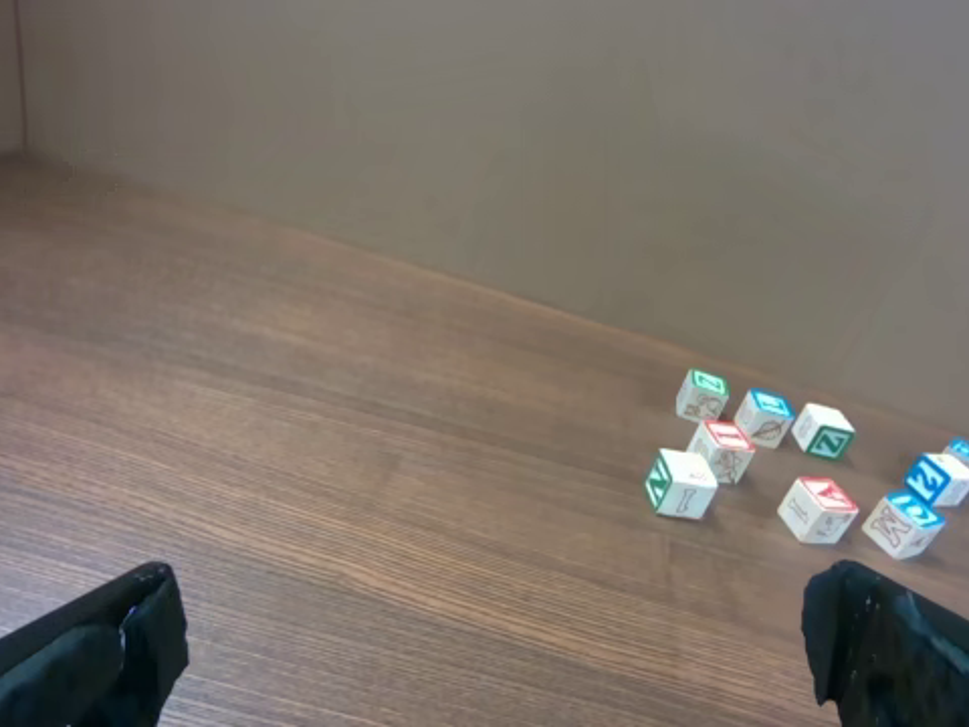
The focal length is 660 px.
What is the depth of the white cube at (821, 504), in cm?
42.6
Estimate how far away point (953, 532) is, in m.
0.47
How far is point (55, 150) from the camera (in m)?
0.64
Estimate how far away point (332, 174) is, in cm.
60.9
